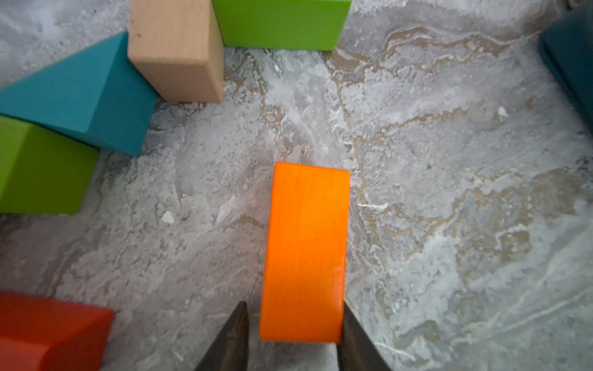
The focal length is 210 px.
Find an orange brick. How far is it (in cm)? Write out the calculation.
Pixel: (306, 250)
Edges: (266, 250), (346, 256)
Apparent size = sqrt((346 - 266)^2 + (256 - 250)^2) = 80 px
Physical size ≈ 3.0 cm
Distance from the camera = focal length * physical size / apparent size = 210 * 3.0 / 80 = 7.9 cm
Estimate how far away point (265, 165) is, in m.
0.105
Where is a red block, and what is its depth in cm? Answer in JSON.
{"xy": [48, 330], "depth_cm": 7.0}
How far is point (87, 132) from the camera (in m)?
0.072
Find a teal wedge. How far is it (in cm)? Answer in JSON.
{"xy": [80, 93], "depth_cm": 7.2}
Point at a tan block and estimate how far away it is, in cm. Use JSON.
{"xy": [176, 48], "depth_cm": 7.7}
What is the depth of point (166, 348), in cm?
9.2
